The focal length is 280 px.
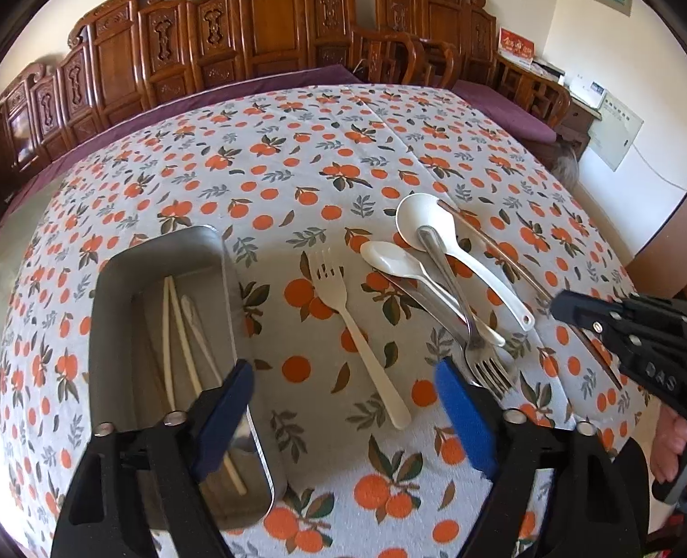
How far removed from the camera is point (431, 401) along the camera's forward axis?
0.604 ft

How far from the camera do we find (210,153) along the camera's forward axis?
0.348 m

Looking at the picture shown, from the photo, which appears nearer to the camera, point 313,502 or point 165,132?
point 313,502

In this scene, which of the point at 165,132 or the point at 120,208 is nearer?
the point at 120,208

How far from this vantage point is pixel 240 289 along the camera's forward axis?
228mm

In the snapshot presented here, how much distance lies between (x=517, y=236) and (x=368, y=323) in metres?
0.221

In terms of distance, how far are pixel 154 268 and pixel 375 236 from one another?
0.696 ft

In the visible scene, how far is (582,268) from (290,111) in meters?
0.529

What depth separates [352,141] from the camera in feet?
1.207

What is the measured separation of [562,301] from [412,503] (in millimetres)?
171

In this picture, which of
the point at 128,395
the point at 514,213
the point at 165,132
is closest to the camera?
the point at 128,395

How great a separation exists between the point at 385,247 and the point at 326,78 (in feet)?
3.114

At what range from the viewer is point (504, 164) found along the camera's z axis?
379 mm

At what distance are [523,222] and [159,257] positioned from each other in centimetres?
41.0

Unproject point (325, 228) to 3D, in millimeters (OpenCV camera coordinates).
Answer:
(-17, -49, 269)

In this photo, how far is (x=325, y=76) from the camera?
859 mm

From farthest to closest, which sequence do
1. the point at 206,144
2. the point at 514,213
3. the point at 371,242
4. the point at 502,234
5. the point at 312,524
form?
the point at 206,144, the point at 514,213, the point at 502,234, the point at 371,242, the point at 312,524

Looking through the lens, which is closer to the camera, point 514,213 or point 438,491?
point 438,491

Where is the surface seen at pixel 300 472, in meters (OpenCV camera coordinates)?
(-0.030, 0.130, 0.152)

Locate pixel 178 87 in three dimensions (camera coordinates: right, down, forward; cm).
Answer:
(-69.8, -81.7, 80.7)

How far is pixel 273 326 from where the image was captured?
8.30 inches

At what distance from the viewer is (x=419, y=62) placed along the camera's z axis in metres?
0.563

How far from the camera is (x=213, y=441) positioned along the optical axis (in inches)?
2.82
